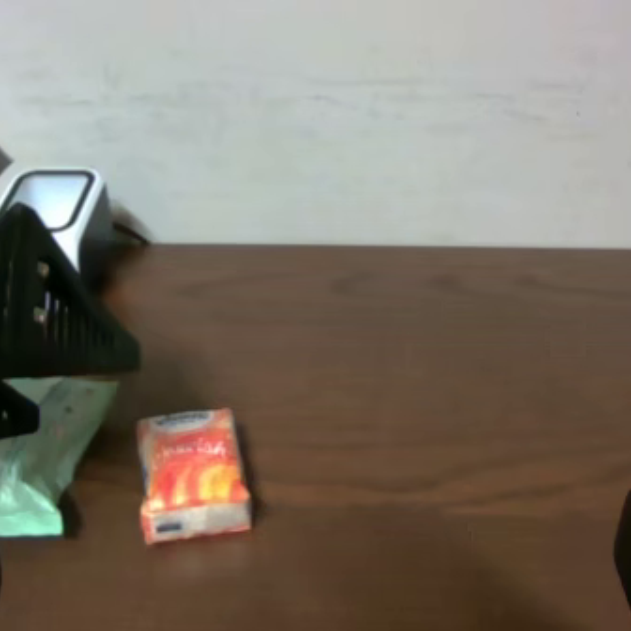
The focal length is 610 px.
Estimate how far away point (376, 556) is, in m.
0.291
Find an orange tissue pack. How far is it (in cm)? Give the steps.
Pixel: (198, 498)
Edges: (144, 481), (241, 467)
Size in pixels = √((241 − 144)² + (481 − 467)²) = 98 px
True size ≈ 4.8 cm
Distance = focal length × true size / size in pixels = 610 × 4.8 / 98 = 29.9 cm
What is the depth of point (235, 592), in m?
0.276
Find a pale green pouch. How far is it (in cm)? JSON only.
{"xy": [10, 481], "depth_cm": 29.1}
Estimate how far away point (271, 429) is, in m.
0.374
